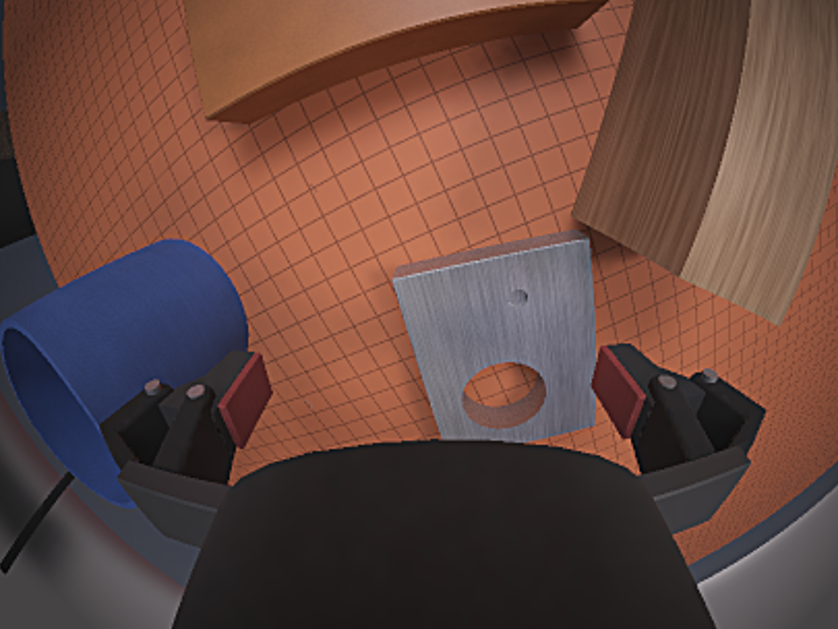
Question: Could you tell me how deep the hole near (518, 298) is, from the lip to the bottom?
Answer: 0.3 cm

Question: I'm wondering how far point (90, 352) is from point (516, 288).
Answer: 15.1 cm

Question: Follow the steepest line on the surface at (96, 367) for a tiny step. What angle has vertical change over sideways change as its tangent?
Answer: 90°

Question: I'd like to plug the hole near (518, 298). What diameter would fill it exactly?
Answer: 0.8 cm

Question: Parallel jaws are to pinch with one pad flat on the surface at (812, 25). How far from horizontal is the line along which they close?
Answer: 90°

